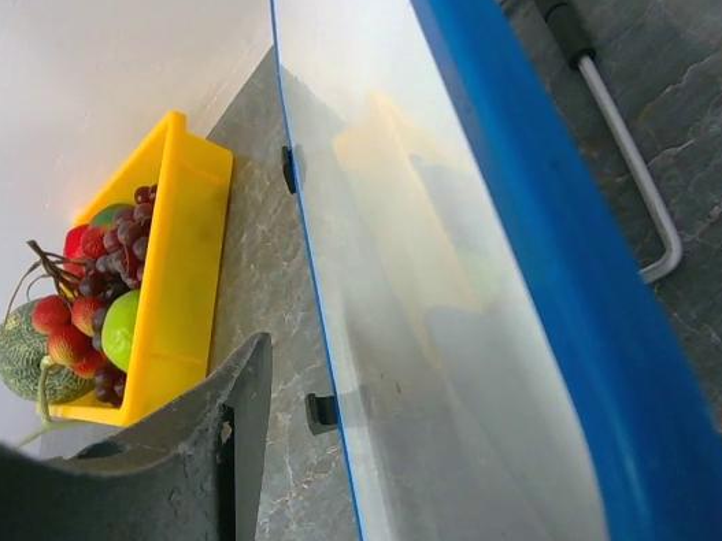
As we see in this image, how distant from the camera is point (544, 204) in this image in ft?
0.248

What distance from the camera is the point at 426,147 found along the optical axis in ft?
0.347

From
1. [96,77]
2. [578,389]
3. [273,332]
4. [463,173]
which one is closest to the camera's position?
[578,389]

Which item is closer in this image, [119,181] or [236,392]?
[236,392]

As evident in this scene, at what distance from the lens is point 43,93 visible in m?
0.493

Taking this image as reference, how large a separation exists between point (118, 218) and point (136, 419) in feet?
0.572

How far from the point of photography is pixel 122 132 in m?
0.546

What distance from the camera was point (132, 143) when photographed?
561mm

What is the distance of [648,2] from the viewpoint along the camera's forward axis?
0.635 ft

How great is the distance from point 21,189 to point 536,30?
0.595 m

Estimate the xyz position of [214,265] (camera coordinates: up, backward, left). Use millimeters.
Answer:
(4, -429, 118)

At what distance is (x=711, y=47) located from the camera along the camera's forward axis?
0.569ft

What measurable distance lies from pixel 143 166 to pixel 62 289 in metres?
0.148

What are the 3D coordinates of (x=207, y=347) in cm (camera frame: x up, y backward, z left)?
(-6.0, -41.2, 11.9)

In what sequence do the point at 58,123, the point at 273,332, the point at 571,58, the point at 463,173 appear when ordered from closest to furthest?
the point at 463,173 → the point at 571,58 → the point at 273,332 → the point at 58,123

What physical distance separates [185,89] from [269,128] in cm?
14.3

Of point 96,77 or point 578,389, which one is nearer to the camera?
point 578,389

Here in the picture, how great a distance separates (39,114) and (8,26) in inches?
3.80

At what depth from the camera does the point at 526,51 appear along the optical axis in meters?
0.233

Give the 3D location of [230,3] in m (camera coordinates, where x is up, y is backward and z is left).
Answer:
(0.221, -0.441, 0.108)

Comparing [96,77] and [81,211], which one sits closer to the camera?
[96,77]

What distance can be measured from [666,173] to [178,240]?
32.9 centimetres

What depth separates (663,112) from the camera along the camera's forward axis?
0.591ft
